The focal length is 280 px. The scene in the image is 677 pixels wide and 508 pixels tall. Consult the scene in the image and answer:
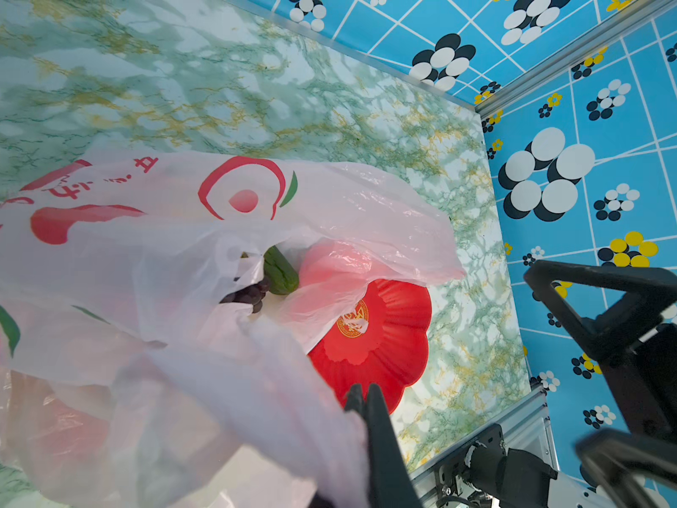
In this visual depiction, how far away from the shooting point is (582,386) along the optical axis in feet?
2.13

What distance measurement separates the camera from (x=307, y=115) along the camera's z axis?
477 mm

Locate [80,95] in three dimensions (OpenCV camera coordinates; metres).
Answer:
(-0.283, -0.164, 0.326)

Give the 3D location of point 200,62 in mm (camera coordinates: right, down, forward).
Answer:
(-192, -252, 398)

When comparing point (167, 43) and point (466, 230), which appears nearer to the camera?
point (167, 43)

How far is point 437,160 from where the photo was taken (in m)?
0.65

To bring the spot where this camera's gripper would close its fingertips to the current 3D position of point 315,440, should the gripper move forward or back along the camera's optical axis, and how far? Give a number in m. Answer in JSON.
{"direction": "back", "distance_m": 0.024}

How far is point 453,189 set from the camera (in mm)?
659

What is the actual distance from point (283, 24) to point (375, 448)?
23.55 inches

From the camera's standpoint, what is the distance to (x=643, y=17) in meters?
0.50

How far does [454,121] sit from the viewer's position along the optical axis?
2.330ft

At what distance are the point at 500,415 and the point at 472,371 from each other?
0.13m

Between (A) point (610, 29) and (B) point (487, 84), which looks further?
(B) point (487, 84)

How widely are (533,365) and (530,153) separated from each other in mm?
529

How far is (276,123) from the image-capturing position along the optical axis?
445 mm

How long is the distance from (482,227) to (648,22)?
49.6cm

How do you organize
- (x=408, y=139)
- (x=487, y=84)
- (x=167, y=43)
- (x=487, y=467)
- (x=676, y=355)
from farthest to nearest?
1. (x=487, y=84)
2. (x=408, y=139)
3. (x=487, y=467)
4. (x=167, y=43)
5. (x=676, y=355)

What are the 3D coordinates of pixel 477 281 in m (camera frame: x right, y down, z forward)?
(0.333, 0.059, 0.656)

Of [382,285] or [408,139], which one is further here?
[408,139]

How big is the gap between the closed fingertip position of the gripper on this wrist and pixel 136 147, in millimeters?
383

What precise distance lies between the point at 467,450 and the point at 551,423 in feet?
1.13

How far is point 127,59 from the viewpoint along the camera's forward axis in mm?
353

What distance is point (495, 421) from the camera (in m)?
0.61

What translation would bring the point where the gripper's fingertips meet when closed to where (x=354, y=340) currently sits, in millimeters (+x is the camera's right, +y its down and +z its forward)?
(20, 82, 360)

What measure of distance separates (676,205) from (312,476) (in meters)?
0.80

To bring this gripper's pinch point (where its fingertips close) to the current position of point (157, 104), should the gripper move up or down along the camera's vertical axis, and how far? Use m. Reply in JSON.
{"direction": "up", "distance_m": 0.221}

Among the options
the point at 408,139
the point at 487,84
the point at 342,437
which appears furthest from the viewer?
the point at 487,84
